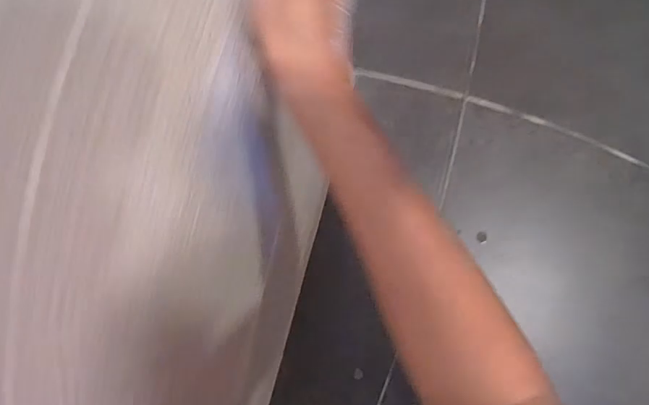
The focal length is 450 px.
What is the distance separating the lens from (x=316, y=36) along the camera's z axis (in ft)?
0.725

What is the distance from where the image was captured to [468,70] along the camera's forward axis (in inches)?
22.28

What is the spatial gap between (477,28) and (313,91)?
449mm

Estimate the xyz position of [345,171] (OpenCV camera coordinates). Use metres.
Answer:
(0.011, -0.016, 0.235)

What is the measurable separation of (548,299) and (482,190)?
0.539ft

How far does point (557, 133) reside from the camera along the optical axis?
0.534 metres

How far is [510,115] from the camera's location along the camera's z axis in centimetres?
55.1

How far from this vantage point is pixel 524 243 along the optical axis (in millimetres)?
531

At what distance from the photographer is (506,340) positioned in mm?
234

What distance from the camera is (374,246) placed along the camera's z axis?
0.804 feet

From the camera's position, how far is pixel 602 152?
518 mm

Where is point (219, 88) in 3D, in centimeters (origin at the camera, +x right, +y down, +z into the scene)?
(-6.0, -7.0, 25.5)

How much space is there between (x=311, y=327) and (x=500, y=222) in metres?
0.284

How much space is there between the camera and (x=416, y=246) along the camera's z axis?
0.777ft

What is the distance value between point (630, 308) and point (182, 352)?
0.563 meters

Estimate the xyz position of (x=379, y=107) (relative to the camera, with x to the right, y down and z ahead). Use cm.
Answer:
(7.3, -12.8, 58.3)
